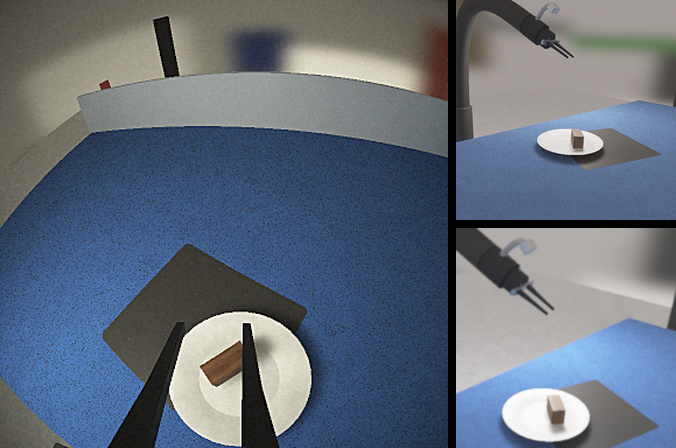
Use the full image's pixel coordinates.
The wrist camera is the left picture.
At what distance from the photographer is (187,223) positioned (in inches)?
23.07

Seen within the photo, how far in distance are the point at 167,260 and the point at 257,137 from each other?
53.3 centimetres

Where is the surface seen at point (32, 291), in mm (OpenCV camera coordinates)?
(-507, 175, 506)

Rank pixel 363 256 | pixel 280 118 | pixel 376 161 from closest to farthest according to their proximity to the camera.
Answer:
pixel 363 256 → pixel 376 161 → pixel 280 118

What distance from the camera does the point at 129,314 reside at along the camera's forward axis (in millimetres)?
445

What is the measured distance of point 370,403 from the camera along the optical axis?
269 mm

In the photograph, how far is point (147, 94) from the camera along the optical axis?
2.920 ft

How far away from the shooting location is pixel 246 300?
435 millimetres

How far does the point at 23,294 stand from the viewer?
0.50 meters

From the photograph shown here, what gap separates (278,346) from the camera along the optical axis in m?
0.36

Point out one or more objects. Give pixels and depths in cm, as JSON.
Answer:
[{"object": "plate", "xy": [224, 399], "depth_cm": 31.9}, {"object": "block", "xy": [224, 365], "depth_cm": 32.1}]

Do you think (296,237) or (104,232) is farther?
(104,232)

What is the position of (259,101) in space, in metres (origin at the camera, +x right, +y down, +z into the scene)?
(0.116, -0.425, 0.785)

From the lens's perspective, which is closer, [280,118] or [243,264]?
[243,264]

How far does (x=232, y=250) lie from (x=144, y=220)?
9.83 inches

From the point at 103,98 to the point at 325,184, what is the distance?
1.01 m

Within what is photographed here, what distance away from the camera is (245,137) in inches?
32.58

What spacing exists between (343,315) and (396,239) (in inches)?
9.13
